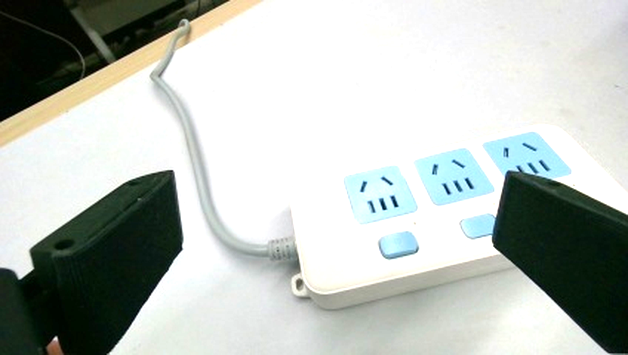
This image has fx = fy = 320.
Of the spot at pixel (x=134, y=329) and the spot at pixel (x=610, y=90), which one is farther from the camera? That would be the spot at pixel (x=610, y=90).
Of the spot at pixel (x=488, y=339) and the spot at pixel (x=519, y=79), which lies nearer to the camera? The spot at pixel (x=488, y=339) is in front.
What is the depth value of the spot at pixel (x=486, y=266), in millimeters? It's 160 mm away.
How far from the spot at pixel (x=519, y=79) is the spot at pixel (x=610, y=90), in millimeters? 60 mm or so.
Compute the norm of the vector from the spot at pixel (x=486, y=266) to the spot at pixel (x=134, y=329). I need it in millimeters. Best guess: 199 mm.
